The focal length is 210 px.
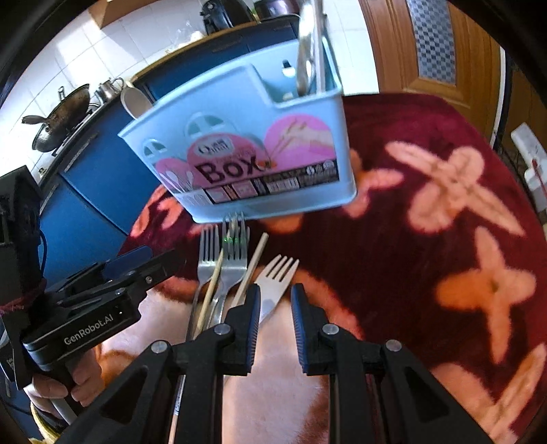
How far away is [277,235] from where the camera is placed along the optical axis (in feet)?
0.601

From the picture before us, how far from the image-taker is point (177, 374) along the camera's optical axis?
62mm

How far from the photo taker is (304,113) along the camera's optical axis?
118 millimetres

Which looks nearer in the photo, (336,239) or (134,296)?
(134,296)

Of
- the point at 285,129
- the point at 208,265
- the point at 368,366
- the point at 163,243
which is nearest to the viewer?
the point at 368,366

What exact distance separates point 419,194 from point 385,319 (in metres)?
0.121

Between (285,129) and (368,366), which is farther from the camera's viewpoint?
(285,129)

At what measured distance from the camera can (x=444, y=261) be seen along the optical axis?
0.115m

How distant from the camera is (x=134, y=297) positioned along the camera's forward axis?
10.1cm

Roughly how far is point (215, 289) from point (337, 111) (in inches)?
6.61

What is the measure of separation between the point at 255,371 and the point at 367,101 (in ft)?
1.329

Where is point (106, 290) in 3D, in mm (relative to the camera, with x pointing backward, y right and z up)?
(-94, -101, -32)

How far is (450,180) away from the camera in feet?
0.497

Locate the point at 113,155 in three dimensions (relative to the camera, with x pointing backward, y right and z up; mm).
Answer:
(-474, -502, 256)

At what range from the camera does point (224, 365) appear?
6.5 centimetres

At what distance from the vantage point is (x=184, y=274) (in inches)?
7.64

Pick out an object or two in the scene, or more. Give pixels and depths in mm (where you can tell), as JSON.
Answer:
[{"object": "wok", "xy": [62, 116]}, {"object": "pale fork", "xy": [277, 277], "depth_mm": 153}, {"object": "light blue utensil box", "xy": [246, 154], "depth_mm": 146}]

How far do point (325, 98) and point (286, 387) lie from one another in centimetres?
18.7
